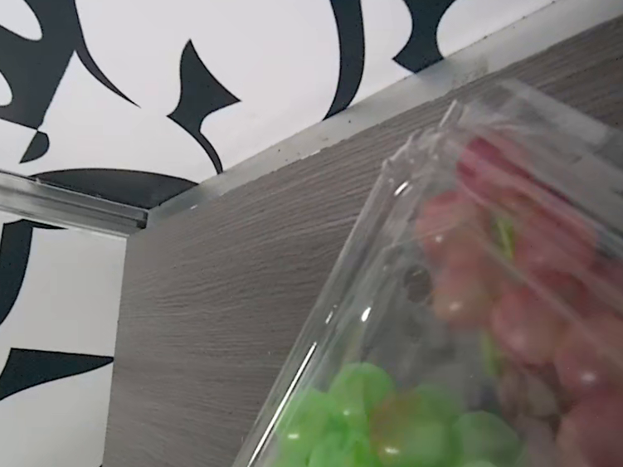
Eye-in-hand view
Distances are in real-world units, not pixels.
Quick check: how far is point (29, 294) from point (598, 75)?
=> 0.556 m
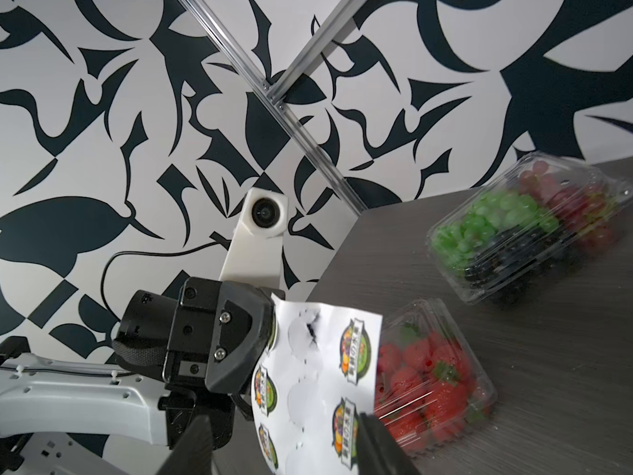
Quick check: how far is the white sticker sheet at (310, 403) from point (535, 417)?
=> 0.336 m
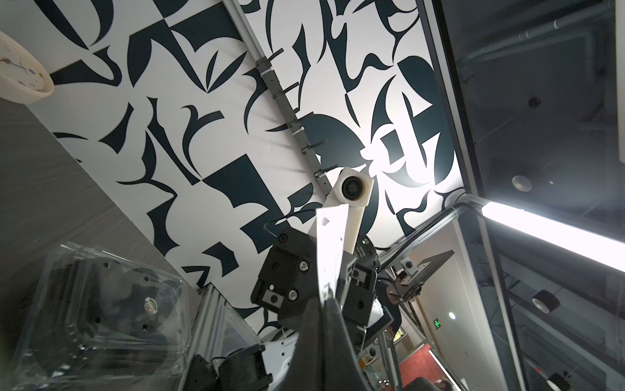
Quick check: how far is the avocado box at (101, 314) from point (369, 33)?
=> 0.782 m
